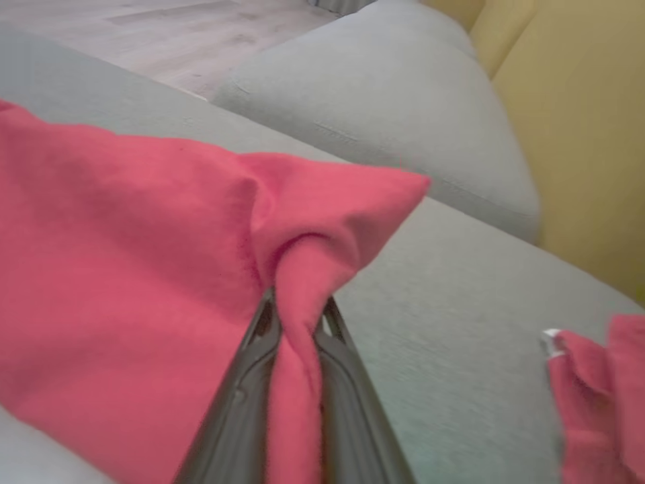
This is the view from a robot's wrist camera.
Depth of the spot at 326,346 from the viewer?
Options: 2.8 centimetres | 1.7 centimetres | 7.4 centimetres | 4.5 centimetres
7.4 centimetres

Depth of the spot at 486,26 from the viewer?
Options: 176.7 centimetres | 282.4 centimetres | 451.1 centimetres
176.7 centimetres

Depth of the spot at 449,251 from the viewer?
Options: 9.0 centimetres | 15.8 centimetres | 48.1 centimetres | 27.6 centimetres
27.6 centimetres

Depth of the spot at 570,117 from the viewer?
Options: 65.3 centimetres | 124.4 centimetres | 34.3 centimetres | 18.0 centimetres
65.3 centimetres

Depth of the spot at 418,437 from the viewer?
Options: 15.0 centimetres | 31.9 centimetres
15.0 centimetres

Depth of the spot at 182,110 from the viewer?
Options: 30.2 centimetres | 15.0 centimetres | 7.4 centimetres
30.2 centimetres

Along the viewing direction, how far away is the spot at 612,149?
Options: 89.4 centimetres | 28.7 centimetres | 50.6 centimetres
50.6 centimetres

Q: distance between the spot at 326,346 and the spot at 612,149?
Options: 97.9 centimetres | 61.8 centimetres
61.8 centimetres

